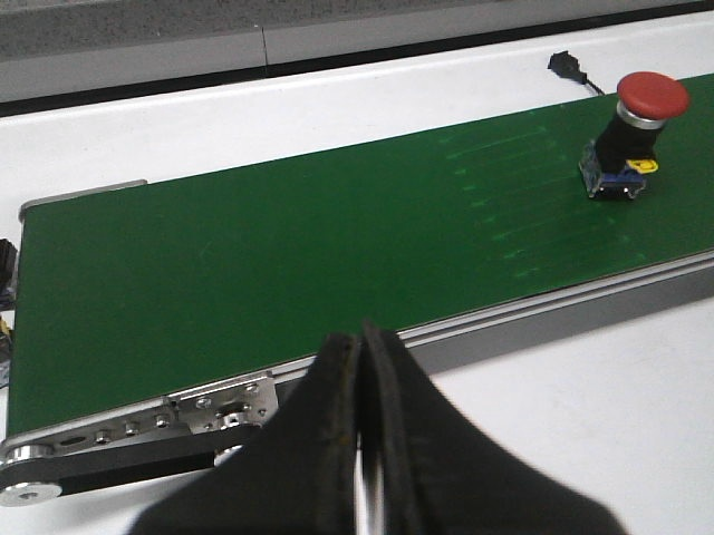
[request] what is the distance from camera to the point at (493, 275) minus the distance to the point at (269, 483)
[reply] 10.2in.
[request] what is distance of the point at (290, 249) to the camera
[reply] 13.0in.
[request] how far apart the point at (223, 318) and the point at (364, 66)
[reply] 13.5in.
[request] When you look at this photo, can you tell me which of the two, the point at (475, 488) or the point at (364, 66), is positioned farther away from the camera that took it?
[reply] The point at (364, 66).
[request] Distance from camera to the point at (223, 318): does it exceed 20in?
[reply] No.
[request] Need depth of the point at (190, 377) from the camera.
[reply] 11.0in.
